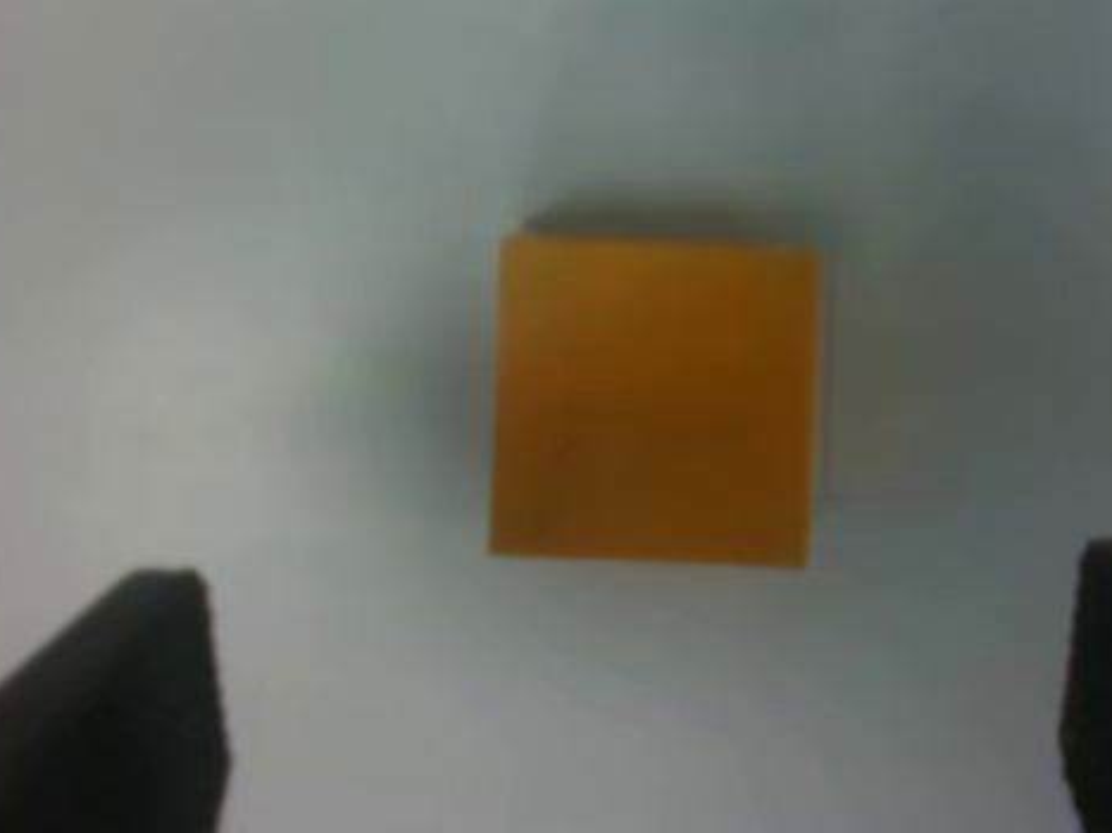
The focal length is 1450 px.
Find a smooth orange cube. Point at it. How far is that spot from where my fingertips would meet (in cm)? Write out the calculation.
Where the fingertips would meet: at (611, 625), depth ~ 12.0 cm
Smooth orange cube: at (658, 362), depth ~ 18.4 cm
Forward = object depth - fingertip depth = 18.4 - 12.0 = 6.4 cm
Right of the fingertips ~ 0.7 cm
Down from the fingertips ~ -1.7 cm
Total distance = sqrt(forward**2 + right**2 + down**2) = sqrt(6.4**2 + 0.7**2 + (-1.7)**2) = 6.7 cm
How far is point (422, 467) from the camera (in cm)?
22.2
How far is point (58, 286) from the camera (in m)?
0.221
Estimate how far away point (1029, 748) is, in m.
0.225
